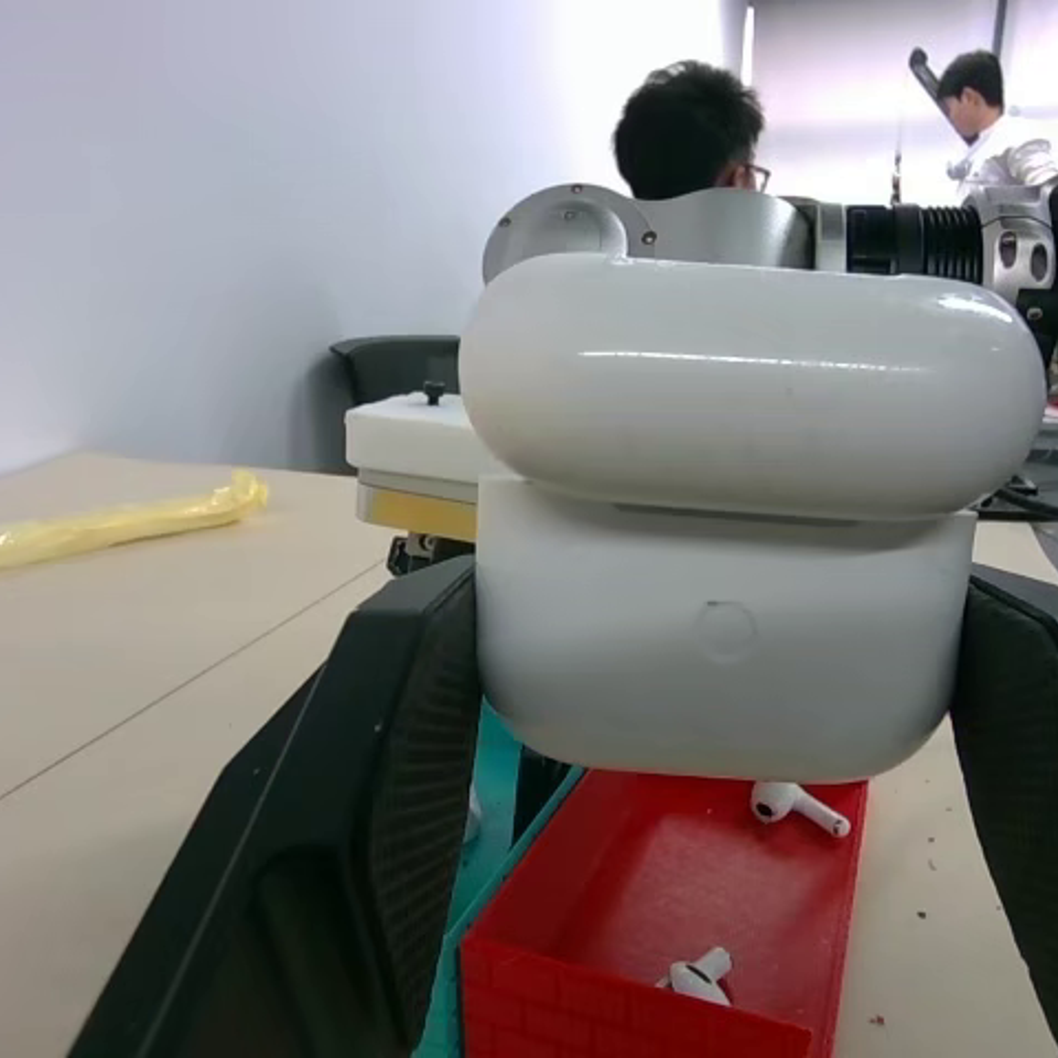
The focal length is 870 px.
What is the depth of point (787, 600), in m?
0.08
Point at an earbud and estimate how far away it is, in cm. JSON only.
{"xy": [774, 799], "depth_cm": 32.4}
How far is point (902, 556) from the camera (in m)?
0.08
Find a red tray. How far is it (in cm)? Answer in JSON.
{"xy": [657, 869], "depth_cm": 30.2}
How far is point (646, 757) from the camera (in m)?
0.09
